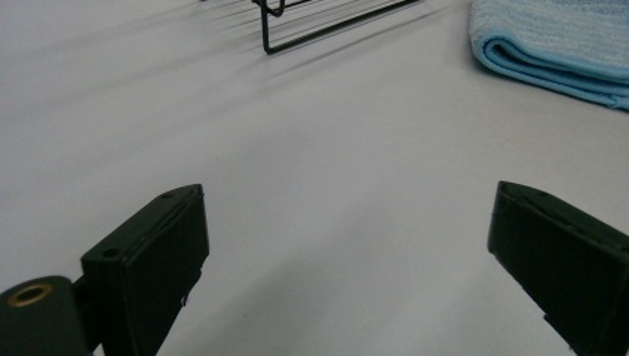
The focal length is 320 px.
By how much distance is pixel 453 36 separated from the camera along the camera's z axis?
0.947ft

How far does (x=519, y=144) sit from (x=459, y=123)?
0.131 feet

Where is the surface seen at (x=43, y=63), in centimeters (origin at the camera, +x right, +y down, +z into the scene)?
(-18.8, -8.0, 22.1)

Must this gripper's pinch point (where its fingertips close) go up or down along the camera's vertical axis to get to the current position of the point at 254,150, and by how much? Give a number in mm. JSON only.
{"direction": "up", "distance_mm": 24}

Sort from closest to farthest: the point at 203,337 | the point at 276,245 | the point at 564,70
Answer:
the point at 203,337 < the point at 276,245 < the point at 564,70

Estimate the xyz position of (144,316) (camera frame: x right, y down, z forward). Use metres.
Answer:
(-0.033, 0.027, 0.063)

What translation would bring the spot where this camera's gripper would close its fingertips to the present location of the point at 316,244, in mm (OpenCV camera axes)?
(-9, 24, 41)

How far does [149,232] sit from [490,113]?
231mm

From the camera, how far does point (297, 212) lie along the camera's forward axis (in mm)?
164

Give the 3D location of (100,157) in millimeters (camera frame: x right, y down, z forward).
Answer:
(-118, -11, 176)

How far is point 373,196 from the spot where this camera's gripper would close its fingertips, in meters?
0.064

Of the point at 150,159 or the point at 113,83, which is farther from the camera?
the point at 113,83

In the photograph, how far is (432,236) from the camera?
0.531ft

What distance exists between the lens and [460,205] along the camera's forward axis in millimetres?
175

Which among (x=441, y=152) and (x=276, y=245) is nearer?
(x=276, y=245)

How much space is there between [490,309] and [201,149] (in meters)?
0.167

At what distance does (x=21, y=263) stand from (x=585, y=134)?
1.081 feet

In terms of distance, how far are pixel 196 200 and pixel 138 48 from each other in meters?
0.216

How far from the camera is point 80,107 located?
0.651ft

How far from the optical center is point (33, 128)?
0.607 feet

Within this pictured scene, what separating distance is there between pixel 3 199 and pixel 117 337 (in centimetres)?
15.0

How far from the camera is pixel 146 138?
7.36 inches

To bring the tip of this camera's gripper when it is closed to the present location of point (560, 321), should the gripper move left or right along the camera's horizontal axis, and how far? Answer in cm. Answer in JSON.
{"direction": "right", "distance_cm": 4.6}

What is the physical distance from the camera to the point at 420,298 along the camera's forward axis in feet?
0.465

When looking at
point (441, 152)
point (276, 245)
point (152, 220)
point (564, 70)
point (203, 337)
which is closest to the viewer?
point (152, 220)

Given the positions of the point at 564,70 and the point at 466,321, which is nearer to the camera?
the point at 466,321

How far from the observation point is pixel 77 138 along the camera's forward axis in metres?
0.183
